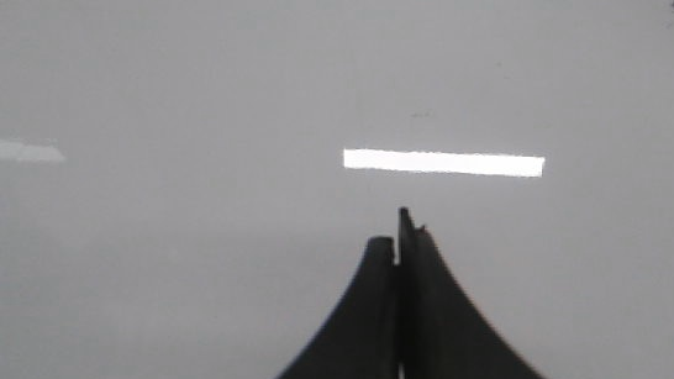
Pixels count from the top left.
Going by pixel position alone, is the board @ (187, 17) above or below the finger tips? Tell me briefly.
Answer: The board @ (187, 17) appears above the finger tips in the shot.
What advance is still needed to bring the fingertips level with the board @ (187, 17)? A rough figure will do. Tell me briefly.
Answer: Along the gripper's pointing direction, the board @ (187, 17) lies ahead of the fingertips by 0.24 metres.
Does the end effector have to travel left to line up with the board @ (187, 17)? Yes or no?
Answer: yes
